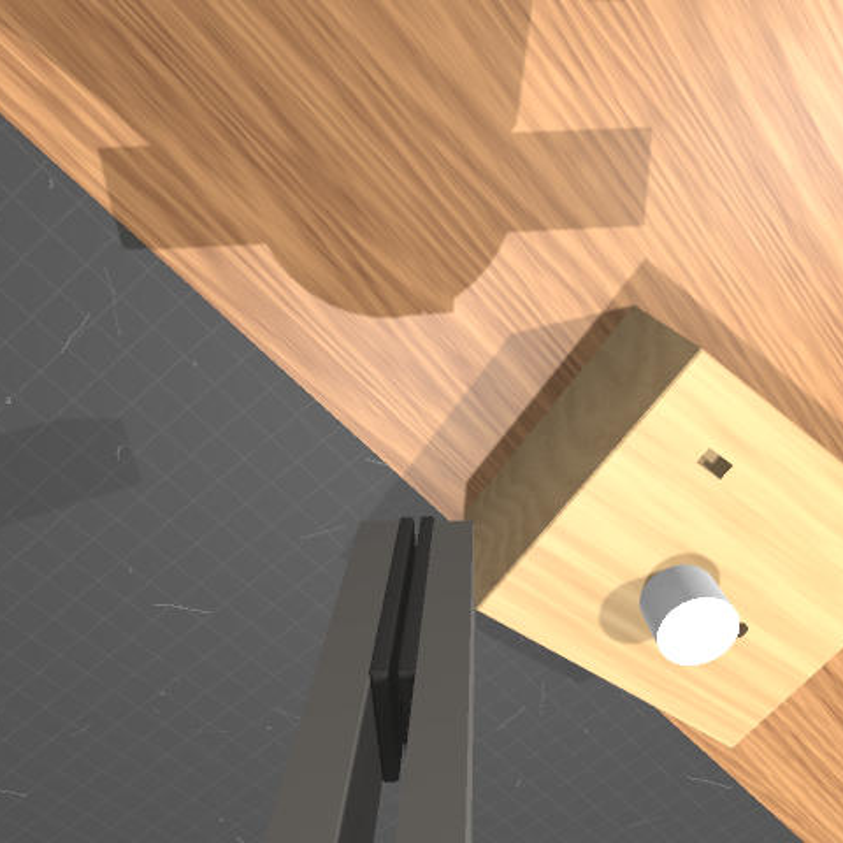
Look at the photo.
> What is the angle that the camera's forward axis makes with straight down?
22 degrees
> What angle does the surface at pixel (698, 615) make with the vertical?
90 degrees
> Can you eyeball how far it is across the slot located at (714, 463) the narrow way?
0.4 cm
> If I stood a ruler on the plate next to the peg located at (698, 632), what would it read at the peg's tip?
1.2 cm
